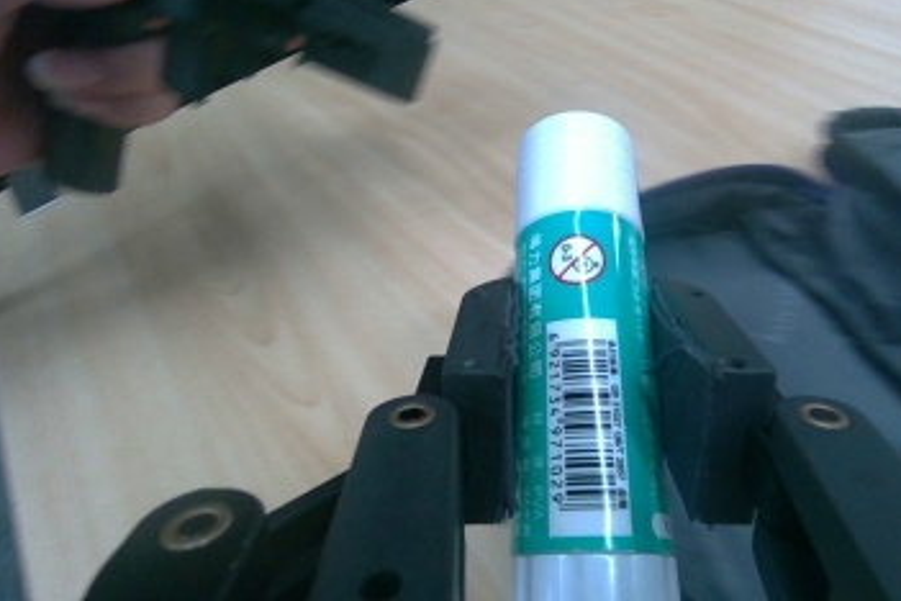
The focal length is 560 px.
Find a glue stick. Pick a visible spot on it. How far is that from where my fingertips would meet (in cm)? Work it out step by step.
Where the fingertips would meet: pixel (579, 324), depth ≈ 11.2 cm
Glue stick: pixel (591, 527), depth ≈ 7.3 cm
Ahead = object depth - fingertip depth = 7.3 - 11.2 = -3.9 cm
Right of the fingertips ≈ -0.1 cm
Down from the fingertips ≈ 2.5 cm
Total distance = √(ahead² + right² + down²) = √((-3.9)² + (-0.1)² + 2.5²) = 4.6 cm
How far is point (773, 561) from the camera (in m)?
0.067
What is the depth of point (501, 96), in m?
0.318
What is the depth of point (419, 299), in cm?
23.1
